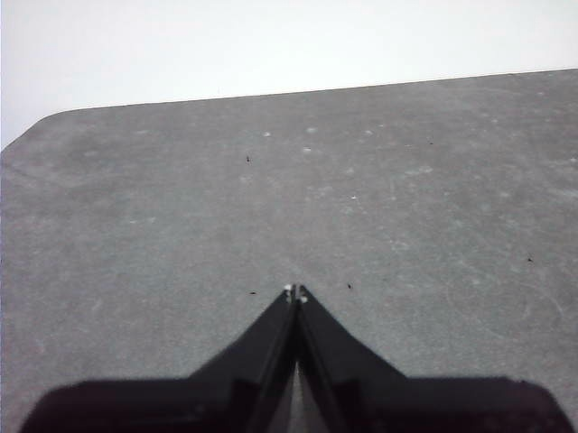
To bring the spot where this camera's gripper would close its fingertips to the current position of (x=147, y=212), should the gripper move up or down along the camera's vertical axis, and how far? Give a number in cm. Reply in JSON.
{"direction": "up", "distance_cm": 3.2}

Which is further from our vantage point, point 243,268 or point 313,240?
point 313,240

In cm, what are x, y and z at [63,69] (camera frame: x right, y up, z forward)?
(-39.7, 25.4, 70.5)

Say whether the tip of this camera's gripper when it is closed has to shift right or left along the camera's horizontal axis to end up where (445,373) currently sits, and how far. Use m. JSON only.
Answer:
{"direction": "right", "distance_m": 0.090}

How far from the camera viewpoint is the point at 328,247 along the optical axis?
1.178 ft

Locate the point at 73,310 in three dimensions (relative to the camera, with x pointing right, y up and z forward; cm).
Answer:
(-16.7, -7.1, 31.0)

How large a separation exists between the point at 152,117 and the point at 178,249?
39.5 cm

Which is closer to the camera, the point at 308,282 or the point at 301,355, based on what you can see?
the point at 301,355

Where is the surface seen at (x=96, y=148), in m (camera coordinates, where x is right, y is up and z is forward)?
(-0.283, 0.098, 0.584)

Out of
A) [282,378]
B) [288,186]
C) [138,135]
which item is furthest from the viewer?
[138,135]

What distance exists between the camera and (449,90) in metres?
0.72

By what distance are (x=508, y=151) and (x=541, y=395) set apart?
1.696 ft

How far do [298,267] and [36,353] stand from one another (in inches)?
7.63

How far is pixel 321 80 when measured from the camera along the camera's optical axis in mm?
761

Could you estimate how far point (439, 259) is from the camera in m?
0.34

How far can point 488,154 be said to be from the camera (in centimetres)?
50.2

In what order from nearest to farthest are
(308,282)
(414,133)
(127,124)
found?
(308,282) < (414,133) < (127,124)

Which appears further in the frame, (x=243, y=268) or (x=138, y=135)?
(x=138, y=135)

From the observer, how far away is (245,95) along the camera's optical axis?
76.0 cm

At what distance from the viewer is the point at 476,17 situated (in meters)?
0.73

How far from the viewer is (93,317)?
0.995 ft

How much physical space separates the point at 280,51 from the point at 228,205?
1.342ft

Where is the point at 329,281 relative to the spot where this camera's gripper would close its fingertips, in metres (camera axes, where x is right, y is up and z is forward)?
(0.026, -0.024, 0.190)

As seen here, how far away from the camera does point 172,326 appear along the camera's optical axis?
0.29 metres

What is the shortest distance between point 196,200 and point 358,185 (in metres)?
0.18

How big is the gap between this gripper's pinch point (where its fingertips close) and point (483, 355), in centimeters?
18.2

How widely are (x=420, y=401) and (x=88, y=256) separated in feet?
1.22
